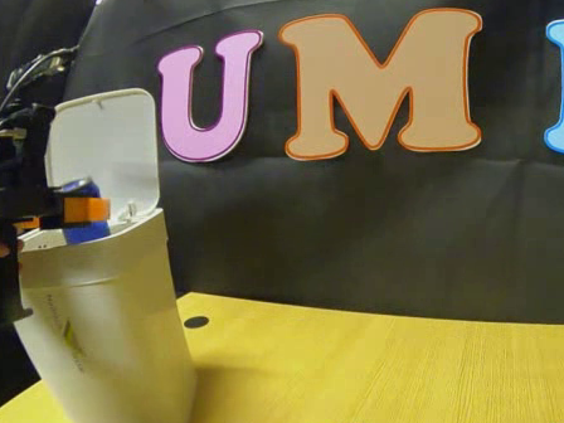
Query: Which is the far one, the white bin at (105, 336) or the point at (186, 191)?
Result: point at (186, 191)
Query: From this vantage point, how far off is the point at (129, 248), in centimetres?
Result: 40.4
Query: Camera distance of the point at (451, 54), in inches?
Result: 24.3
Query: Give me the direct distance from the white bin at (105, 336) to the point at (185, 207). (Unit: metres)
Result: 0.520
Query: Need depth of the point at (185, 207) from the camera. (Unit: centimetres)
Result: 88.6
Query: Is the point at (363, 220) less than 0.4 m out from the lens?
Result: No
